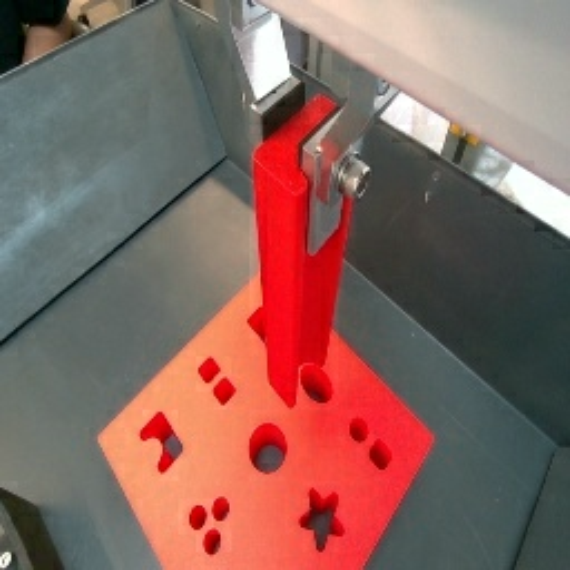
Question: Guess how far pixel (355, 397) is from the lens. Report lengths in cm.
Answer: 34.5 centimetres

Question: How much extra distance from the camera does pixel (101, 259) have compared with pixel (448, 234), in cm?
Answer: 11.3 centimetres

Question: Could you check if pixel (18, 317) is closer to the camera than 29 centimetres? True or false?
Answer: False

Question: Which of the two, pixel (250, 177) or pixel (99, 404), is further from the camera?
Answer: Pixel (250, 177)

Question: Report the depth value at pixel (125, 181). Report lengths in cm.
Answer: 50.3 centimetres

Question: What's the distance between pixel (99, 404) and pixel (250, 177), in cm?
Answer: 33.2 centimetres

